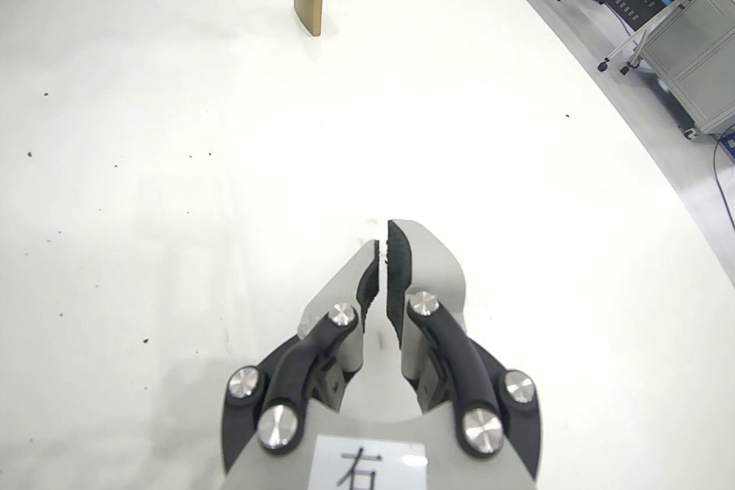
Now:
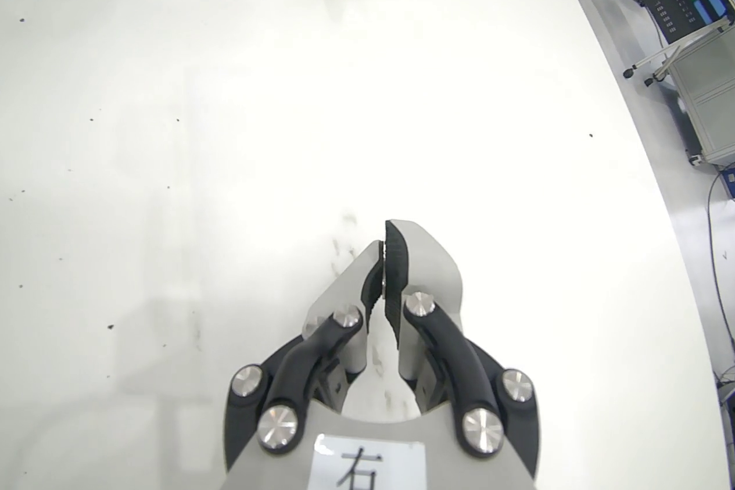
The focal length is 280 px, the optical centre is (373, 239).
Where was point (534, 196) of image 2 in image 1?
[524, 176]
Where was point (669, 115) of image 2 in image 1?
[653, 96]
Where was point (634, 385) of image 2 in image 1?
[671, 343]
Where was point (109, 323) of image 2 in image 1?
[144, 337]
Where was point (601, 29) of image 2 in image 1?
[566, 33]
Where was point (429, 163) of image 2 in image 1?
[417, 160]
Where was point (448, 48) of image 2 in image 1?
[417, 64]
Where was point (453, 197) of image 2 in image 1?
[445, 186]
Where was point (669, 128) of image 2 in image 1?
[656, 109]
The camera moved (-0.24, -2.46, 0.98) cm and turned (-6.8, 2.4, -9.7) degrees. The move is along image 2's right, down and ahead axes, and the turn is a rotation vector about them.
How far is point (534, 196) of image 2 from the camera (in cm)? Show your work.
Same point in image 1: (524, 176)
Lens distortion: small
Corrected for the turn = (524, 176) rotated by (6.8, -2.4, 9.7) degrees = (524, 168)
Disparity in y = 168 - 196 = -28 px
Pixels from centre = 168 - 239 = -71 px
Depth = (focal length * move down - pixels from centre * move ahead) / disparity = (280 * (-2.46) - (-71) * 0.98) / (-28) = (-688.8 - (-69.58)) / (-28) = -619.22 / (-28) = 22.1 cm
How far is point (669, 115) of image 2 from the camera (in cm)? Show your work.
Same point in image 1: (653, 96)
Lens distortion: too large to triangulate
Depth by eye ≈ 230.0 cm
